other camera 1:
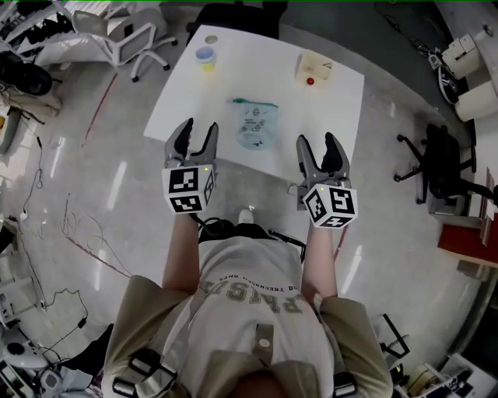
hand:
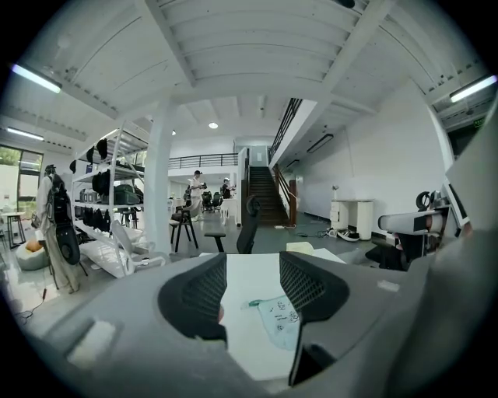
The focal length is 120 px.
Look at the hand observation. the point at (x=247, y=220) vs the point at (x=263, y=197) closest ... The point at (x=247, y=220).
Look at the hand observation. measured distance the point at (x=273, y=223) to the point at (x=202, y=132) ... 4.8 meters.
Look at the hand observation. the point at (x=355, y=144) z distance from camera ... 2.1 meters.
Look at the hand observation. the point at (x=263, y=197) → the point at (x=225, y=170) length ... 1.8 meters.
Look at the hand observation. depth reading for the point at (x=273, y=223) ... 3.4 meters.
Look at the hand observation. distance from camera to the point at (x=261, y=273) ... 0.5 meters.
